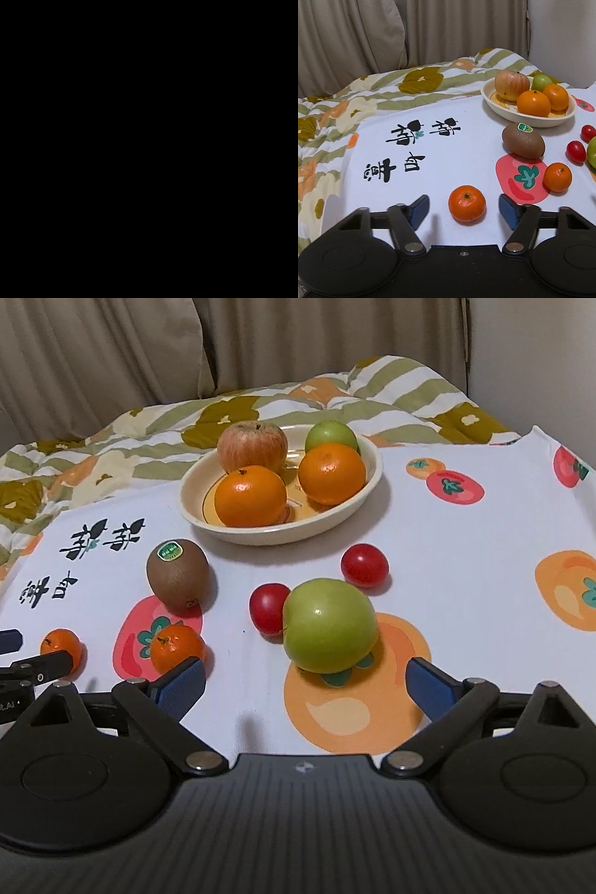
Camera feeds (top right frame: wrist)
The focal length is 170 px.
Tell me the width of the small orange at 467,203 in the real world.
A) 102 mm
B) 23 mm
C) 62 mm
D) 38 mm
D)
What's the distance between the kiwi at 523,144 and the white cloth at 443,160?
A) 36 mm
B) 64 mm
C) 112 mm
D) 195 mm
C)
